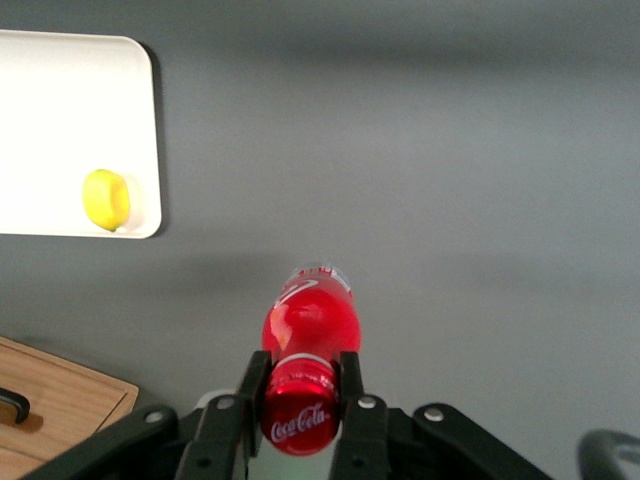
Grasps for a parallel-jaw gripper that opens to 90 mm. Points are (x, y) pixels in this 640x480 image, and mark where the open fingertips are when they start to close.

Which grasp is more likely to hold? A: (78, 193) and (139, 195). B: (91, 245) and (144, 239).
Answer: A

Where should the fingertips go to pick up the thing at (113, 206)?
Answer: [[79, 196], [137, 196]]

